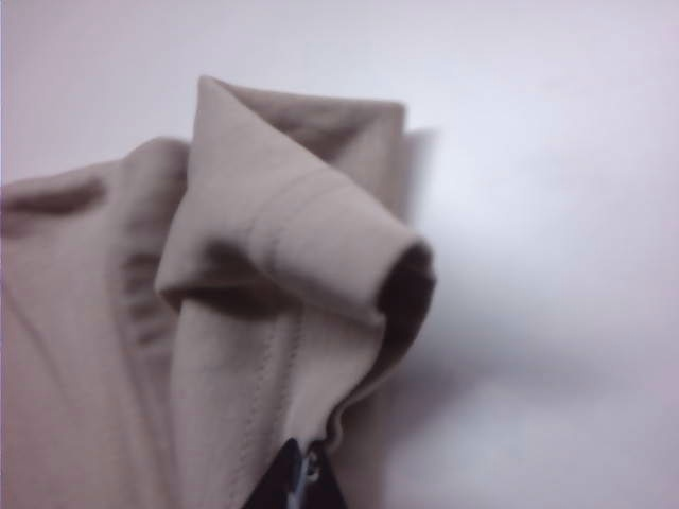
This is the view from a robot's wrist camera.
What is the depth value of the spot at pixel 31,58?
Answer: Its depth is about 28.1 centimetres.
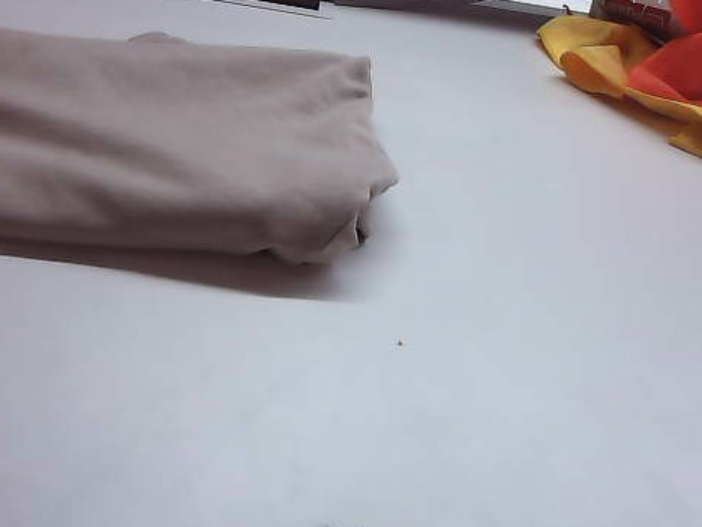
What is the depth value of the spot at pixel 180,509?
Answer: Its depth is about 22.1 centimetres.
